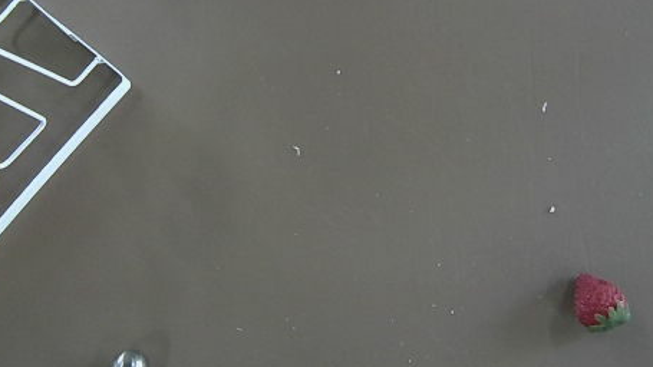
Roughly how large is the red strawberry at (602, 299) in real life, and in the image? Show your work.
True span ≈ 3.0 cm
Edge pixels: (602, 280), (602, 330)
Apparent span = 330 - 280 = 50 px
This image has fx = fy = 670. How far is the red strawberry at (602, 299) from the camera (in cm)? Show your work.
Distance = focal length * true span / apparent span = 670 * 3.0 / 50 = 40.2 cm
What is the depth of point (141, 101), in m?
0.475
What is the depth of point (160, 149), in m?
0.466
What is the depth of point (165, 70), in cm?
48.0
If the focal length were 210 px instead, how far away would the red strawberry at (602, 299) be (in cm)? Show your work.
Distance = focal length * true span / apparent span = 210 * 3.0 / 50 = 12.6 cm
